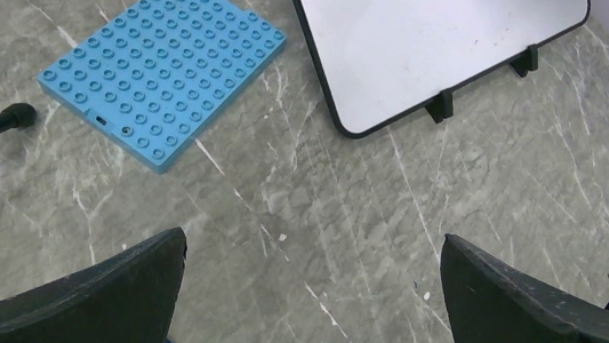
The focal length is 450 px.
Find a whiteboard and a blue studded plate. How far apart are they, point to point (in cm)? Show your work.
Whiteboard: at (416, 2), depth ≈ 42.6 cm
Blue studded plate: at (150, 80), depth ≈ 39.1 cm
Gap in the image plane ≈ 25.4 cm
Depth gap = 42.6 - 39.1 = 3.5 cm
Total distance = √(gap in the image plane² + depth gap²) = √(25.4² + 3.5²) = 25.6 cm
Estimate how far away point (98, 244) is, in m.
0.349
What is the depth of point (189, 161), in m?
0.395
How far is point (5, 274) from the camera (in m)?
0.323
